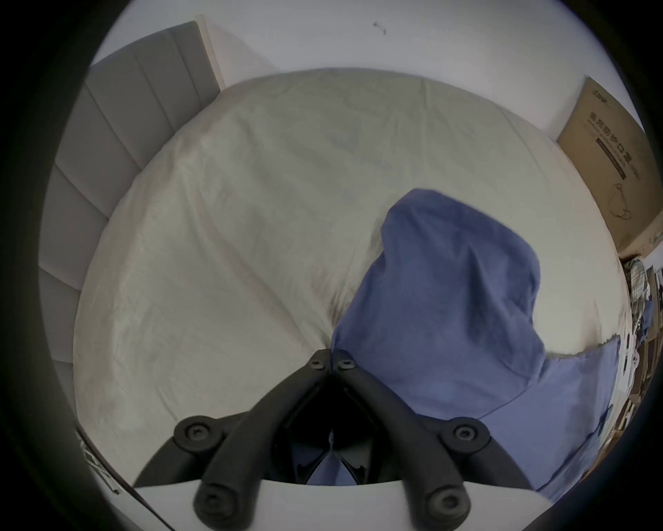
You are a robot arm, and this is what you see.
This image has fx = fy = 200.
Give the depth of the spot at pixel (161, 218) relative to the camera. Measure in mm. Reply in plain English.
Estimated at 188 mm.
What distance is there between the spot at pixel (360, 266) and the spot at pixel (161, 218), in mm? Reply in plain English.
They're about 255 mm apart.
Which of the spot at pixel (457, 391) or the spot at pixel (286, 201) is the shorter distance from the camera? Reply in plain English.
The spot at pixel (457, 391).
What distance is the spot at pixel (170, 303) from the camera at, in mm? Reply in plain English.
Close to 143 mm.
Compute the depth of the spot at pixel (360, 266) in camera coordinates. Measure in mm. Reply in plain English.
149 mm, roughly.
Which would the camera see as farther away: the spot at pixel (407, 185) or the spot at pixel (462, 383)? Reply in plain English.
The spot at pixel (407, 185) sits farther back.
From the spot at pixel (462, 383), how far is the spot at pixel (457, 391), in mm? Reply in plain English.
7 mm
